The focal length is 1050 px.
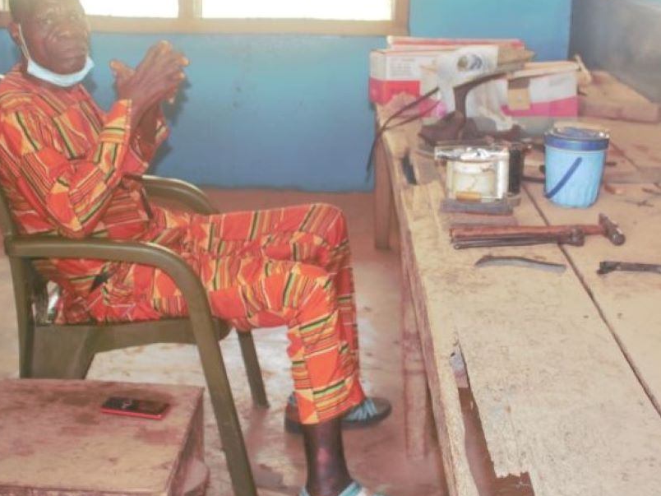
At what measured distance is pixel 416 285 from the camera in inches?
68.9

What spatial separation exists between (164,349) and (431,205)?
1.41 metres

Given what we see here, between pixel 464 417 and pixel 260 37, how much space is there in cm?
367

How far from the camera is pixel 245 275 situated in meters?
2.17

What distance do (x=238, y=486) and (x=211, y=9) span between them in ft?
10.1

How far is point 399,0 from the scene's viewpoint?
4721mm

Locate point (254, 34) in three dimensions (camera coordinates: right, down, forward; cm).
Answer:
(-35, -97, 480)

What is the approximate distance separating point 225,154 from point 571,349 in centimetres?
376

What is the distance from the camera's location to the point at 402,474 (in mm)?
2482

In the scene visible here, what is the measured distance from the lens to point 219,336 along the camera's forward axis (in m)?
2.27

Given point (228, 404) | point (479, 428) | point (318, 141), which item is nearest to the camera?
point (479, 428)

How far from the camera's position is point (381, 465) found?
2.52 meters

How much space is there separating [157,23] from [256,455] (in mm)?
2756

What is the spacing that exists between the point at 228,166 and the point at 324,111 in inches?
20.8

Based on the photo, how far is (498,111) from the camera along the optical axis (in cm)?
276

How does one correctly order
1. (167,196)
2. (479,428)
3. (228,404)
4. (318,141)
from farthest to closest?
(318,141), (167,196), (228,404), (479,428)

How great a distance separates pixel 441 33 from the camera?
4.77 metres

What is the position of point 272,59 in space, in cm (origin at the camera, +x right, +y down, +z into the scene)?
(-27, -87, 485)

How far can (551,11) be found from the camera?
15.6 ft

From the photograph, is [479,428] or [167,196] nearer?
[479,428]

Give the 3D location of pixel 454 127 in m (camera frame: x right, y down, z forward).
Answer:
(0.30, -0.29, 2.53)

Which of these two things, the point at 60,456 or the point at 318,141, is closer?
the point at 60,456

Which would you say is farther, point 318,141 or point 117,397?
point 318,141
